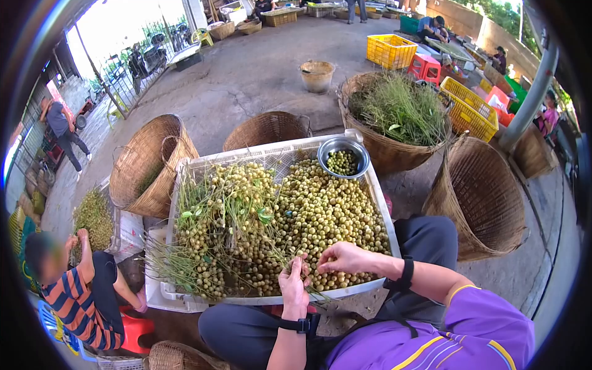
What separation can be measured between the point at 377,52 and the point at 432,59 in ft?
2.000

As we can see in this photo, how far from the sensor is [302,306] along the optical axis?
1.125ft

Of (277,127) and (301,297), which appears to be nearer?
(301,297)

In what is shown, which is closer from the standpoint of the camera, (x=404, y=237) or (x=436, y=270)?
(x=436, y=270)

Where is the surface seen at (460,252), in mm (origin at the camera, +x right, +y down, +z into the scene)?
(678, 280, 533)

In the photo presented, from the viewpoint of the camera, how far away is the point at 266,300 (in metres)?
0.461

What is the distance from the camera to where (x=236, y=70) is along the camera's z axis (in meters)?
1.933

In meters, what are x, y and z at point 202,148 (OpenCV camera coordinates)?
(-0.695, -0.270, 1.280)

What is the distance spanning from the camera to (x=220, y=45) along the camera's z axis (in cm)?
256.2

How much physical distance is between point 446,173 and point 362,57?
1802 mm

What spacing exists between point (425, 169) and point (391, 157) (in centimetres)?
49.1

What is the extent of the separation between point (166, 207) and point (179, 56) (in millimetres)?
2985

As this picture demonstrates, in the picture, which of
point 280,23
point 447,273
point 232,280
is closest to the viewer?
point 447,273

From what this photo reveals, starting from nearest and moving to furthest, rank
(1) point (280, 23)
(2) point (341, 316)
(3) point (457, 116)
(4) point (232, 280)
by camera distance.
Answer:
(4) point (232, 280), (2) point (341, 316), (3) point (457, 116), (1) point (280, 23)

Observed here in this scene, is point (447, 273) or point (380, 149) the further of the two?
point (380, 149)

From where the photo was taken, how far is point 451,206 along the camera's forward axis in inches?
20.54

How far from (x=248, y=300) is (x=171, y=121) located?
1.066 metres

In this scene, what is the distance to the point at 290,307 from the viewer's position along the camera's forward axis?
1.096ft

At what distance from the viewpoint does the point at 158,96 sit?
2.001 m

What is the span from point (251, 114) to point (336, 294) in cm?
137.0

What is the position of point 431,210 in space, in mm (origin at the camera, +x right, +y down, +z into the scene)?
(608, 115, 698)

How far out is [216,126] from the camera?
141.1 cm

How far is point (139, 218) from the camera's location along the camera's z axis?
3.327 feet
